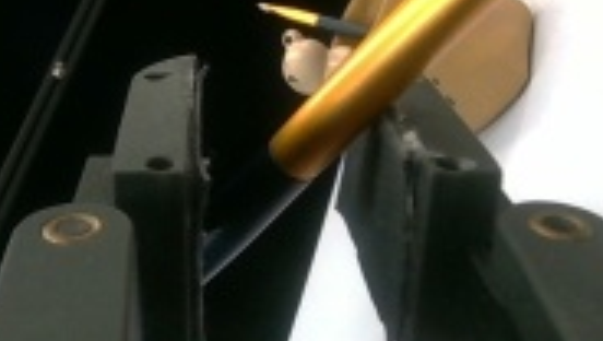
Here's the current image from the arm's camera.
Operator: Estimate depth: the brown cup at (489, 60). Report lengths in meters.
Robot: 0.33
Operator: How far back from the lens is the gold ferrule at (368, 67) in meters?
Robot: 0.09
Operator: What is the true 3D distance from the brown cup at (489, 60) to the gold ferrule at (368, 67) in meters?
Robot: 0.25
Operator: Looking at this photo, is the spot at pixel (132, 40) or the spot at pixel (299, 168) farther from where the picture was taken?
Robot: spot at pixel (132, 40)
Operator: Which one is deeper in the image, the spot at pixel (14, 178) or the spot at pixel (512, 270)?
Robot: spot at pixel (14, 178)
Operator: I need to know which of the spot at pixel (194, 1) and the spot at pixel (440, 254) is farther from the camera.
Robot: spot at pixel (194, 1)
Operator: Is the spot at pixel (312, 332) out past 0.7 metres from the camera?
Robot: No
